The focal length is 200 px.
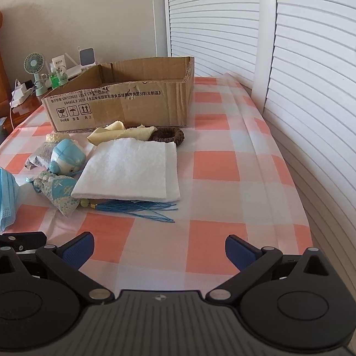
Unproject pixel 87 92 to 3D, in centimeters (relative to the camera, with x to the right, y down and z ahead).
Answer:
(-14.0, -13.7, 27.9)

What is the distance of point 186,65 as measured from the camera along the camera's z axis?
0.460 metres

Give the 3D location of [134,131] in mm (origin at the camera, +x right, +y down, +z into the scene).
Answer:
(-59, -64, 273)

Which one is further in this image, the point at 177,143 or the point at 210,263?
the point at 177,143

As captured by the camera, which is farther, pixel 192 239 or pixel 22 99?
pixel 22 99

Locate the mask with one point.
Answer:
(0, 200)

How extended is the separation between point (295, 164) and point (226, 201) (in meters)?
0.268

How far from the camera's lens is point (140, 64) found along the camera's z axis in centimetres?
46.7

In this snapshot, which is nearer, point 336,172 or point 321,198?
point 336,172

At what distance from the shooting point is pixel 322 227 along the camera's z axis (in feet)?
1.091

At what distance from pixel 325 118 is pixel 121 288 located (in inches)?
15.10

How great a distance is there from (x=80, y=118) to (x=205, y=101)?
24.6 centimetres

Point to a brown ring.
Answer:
(167, 135)

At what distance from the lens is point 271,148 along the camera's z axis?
0.927ft

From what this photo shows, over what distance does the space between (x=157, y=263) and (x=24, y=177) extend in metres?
0.254

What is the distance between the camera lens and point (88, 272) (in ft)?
0.498

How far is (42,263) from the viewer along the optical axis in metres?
0.065

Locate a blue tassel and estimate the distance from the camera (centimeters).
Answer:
(137, 208), 20.8 centimeters

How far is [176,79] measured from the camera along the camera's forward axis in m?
0.486

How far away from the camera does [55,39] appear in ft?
2.403

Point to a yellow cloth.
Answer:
(123,133)
